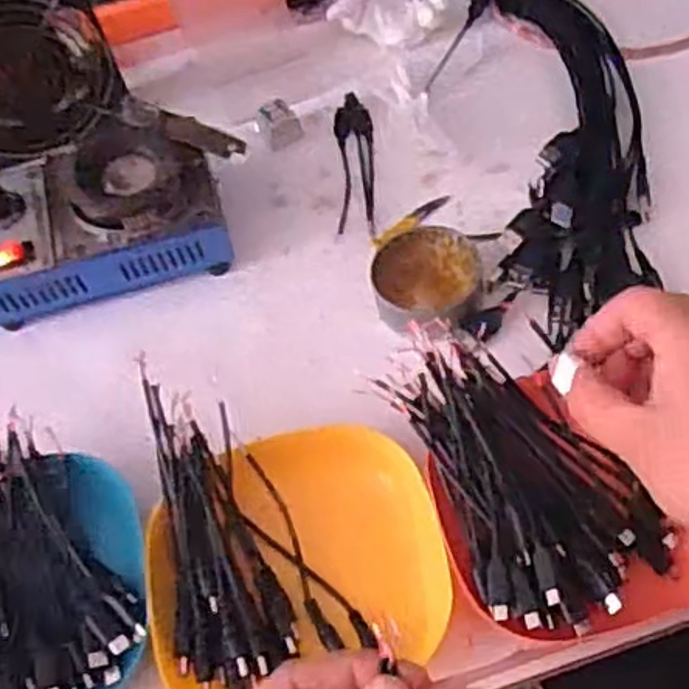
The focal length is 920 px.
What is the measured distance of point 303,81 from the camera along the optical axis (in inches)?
26.25

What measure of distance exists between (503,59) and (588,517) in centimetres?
34.7

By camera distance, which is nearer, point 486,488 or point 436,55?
point 486,488

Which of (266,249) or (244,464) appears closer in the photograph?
(244,464)

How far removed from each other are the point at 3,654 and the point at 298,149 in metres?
0.36

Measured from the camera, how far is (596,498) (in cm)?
44.1

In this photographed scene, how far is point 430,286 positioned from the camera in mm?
538

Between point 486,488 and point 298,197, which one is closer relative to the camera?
point 486,488

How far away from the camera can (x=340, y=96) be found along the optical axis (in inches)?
25.78

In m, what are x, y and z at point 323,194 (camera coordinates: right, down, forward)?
(-0.012, -0.096, 0.610)

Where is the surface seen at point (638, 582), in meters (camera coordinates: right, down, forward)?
(0.143, 0.116, 0.432)

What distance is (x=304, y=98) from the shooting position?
658 millimetres

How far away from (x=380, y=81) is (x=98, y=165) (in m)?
0.20

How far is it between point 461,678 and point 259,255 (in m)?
0.29

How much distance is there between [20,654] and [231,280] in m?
0.24

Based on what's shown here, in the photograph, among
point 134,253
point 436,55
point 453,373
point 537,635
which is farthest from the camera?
point 436,55

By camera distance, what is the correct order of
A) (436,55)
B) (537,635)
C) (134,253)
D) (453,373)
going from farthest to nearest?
(436,55) → (134,253) → (453,373) → (537,635)

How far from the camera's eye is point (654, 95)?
60.7cm

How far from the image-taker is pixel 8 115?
0.67 meters

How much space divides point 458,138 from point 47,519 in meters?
0.34

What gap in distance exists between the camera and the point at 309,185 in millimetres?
618

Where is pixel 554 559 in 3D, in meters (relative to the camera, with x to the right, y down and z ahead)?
(0.097, 0.099, 0.414)

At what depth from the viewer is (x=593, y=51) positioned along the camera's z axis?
63.1 centimetres
